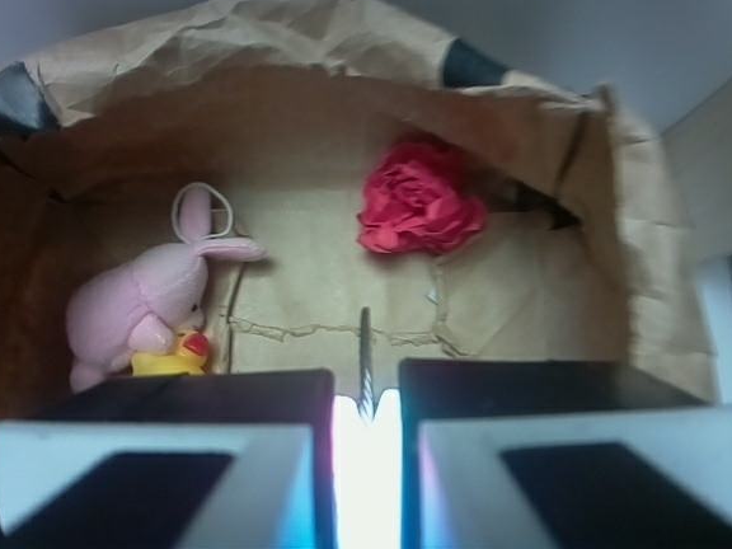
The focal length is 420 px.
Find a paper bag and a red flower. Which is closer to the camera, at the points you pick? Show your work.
Paper bag: at (309, 34), depth: about 14.0 cm
Red flower: at (421, 200), depth: about 18.1 cm
Comparison: 14.0 < 18.1
Closer: paper bag
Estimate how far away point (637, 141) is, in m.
0.10
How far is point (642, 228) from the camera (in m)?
0.10
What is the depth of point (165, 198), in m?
0.21
